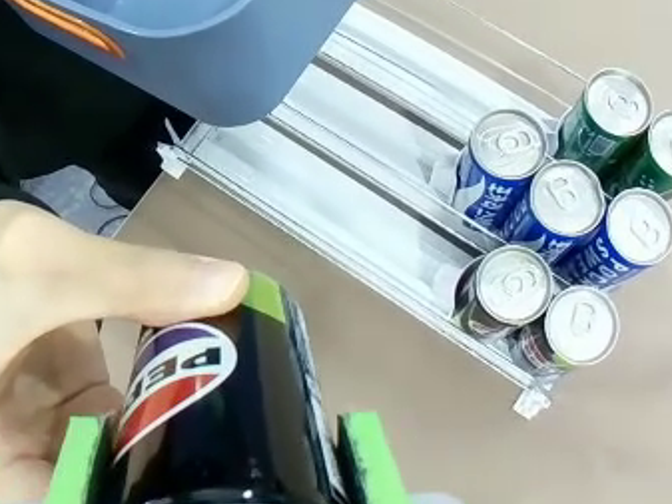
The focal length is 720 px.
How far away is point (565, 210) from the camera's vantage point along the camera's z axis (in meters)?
0.45

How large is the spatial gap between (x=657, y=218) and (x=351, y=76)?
0.30 m

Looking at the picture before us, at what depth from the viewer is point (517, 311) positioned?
45.8 centimetres

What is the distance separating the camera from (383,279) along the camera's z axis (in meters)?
0.58

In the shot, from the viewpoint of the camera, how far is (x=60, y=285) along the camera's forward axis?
0.19 meters

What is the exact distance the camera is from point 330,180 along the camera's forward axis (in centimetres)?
60.6

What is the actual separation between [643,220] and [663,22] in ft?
0.99

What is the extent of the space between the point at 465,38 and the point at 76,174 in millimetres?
1174

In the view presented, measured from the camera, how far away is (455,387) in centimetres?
56.9

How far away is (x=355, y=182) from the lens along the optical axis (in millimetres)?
605

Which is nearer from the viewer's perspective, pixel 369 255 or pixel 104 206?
pixel 369 255

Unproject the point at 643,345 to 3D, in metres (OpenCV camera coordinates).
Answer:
(0.263, 0.080, 0.572)

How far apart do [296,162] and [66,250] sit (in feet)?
1.39

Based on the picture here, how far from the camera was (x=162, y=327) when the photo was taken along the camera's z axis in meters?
0.18

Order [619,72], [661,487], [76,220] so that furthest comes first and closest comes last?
[76,220]
[661,487]
[619,72]

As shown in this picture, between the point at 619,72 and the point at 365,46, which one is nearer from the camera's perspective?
the point at 619,72

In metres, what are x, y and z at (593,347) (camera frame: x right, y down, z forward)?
(0.170, 0.063, 0.450)

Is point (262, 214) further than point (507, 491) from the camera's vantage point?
Yes

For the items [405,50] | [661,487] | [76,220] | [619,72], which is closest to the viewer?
[619,72]

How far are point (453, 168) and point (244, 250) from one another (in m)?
0.19

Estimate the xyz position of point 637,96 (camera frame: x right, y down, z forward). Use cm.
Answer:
(21.6, -10.6, 47.2)

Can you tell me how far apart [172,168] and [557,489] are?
425mm

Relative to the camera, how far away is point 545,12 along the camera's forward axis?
2.107ft
